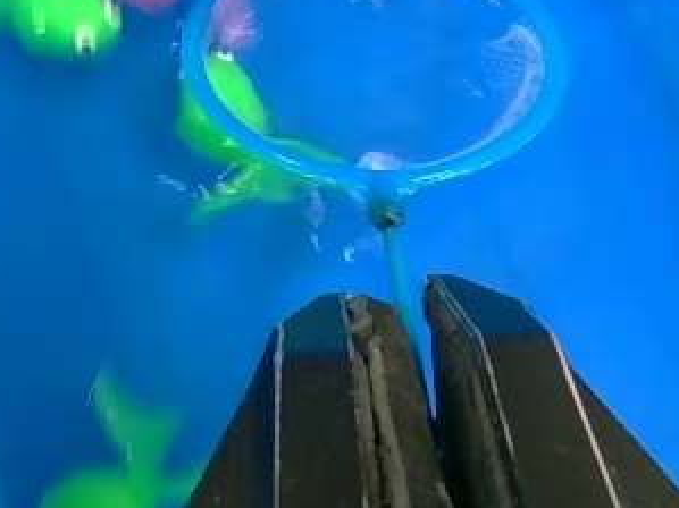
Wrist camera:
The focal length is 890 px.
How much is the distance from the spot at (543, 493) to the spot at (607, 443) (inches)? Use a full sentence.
The segment joining the spot at (543, 493) and the spot at (607, 443) has a length of 0.3 inches.

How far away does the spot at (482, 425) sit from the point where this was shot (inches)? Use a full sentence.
The z-distance from the camera to the spot at (482, 425) is 2.7 inches.

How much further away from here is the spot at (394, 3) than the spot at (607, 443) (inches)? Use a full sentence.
Compared with the spot at (607, 443), the spot at (394, 3) is farther from the lens by 4.4 inches.

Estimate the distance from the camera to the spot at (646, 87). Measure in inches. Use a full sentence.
The z-distance from the camera to the spot at (646, 87) is 7.9 inches.

